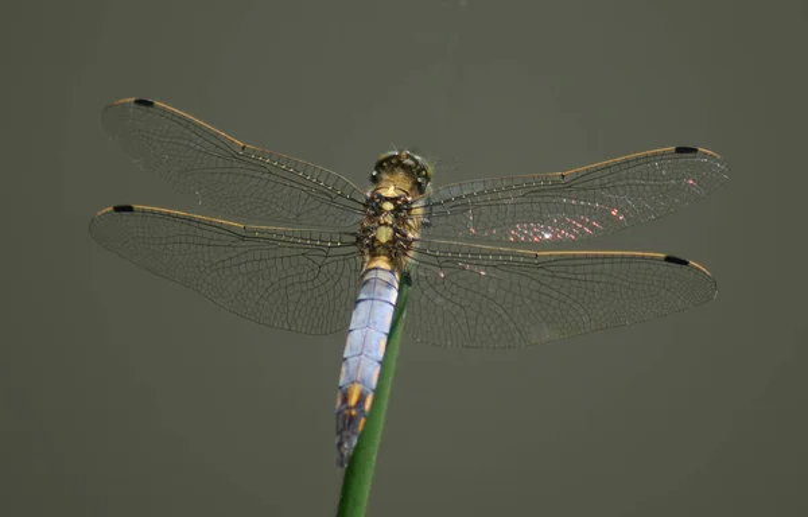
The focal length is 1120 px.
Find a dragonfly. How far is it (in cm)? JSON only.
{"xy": [403, 238], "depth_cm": 13.2}
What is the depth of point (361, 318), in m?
0.12
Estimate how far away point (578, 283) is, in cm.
13.1
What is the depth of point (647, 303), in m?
0.13
